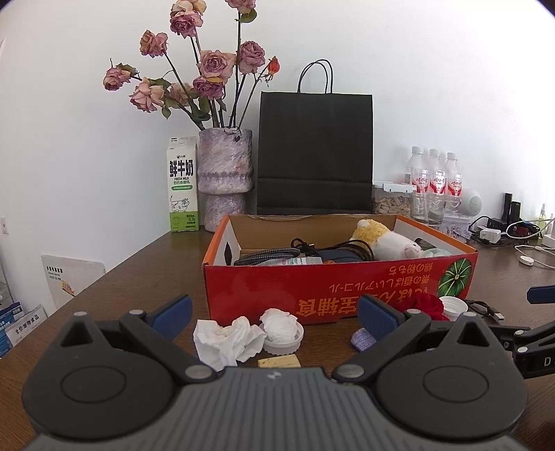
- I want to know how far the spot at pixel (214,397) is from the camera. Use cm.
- ~4.8 cm
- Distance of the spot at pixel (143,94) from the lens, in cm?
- ~40.9 cm
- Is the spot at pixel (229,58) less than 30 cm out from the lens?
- No
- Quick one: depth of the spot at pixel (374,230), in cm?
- ~36.6 cm
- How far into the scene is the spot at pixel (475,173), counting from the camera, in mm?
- ~615 mm
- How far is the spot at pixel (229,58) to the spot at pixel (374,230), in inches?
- ~16.6 in
